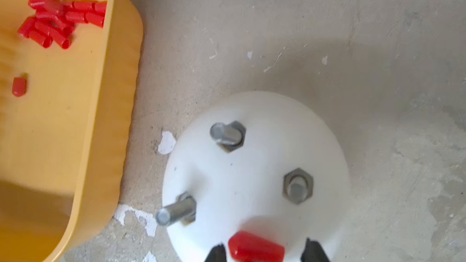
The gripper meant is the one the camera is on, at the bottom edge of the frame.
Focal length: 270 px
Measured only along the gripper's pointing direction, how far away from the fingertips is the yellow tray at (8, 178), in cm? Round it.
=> 15 cm
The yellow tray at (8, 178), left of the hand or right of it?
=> left
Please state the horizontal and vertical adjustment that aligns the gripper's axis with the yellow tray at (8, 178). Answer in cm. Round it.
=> left 26 cm / down 9 cm
